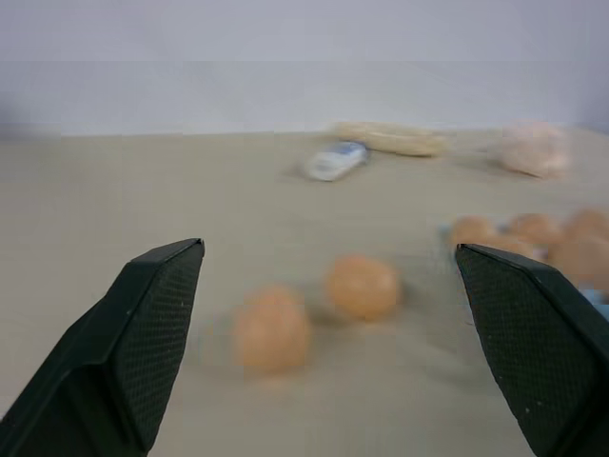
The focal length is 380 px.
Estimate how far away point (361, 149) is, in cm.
51.2
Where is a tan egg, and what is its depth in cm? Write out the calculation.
Location: (363, 285)
Endpoints: (329, 274), (398, 301)
Size in pixels = sqrt((398 - 329)^2 + (301 - 274)^2) = 74 px
True size ≈ 4.5 cm
Depth = focal length * true size / size in pixels = 380 * 4.5 / 74 = 23.1 cm
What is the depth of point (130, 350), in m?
0.062
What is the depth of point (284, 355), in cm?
18.1
